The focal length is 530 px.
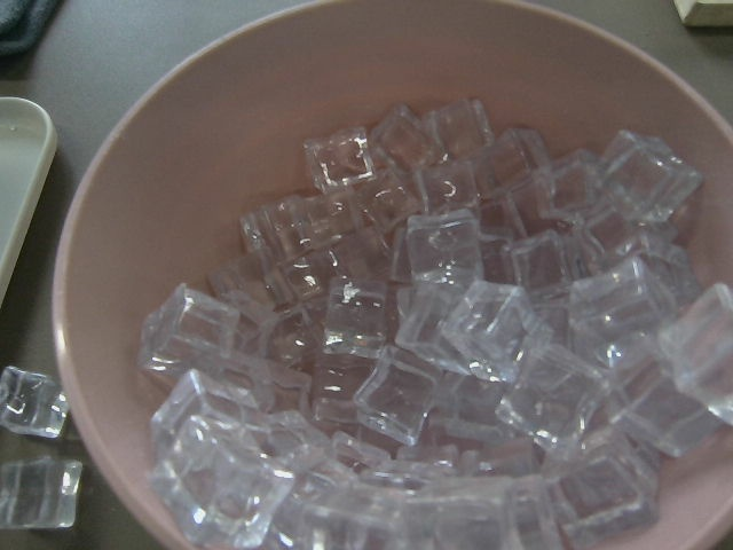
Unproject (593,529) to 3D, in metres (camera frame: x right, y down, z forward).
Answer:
(0.058, 0.064, 0.136)

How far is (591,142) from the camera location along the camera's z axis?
0.213 metres

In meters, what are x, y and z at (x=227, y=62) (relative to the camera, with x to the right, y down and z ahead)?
(-0.049, -0.076, 0.187)

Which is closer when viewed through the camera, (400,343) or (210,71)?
(210,71)

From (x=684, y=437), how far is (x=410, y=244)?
115mm

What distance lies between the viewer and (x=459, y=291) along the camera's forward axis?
0.661ft

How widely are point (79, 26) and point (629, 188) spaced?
0.341 m

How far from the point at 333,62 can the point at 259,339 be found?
114 mm

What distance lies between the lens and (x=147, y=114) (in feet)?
0.573

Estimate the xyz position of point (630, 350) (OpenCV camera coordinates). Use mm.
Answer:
(81, 22, 163)

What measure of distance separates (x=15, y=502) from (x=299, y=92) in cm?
19.9

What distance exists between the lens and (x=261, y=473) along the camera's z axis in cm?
14.4

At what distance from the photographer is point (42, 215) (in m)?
0.274

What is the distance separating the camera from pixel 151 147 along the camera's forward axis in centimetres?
18.1

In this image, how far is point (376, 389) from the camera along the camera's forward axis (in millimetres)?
203

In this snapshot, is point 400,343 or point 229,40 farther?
point 400,343

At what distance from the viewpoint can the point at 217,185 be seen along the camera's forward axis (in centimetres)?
21.2

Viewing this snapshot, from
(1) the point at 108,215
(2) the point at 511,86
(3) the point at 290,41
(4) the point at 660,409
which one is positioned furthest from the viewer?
(2) the point at 511,86

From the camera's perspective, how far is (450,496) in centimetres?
13.6

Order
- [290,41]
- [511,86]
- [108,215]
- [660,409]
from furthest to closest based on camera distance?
[511,86] → [290,41] → [108,215] → [660,409]

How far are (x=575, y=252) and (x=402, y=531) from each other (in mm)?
127

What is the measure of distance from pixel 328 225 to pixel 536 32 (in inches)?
4.35

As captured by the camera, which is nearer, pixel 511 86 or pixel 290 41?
pixel 290 41
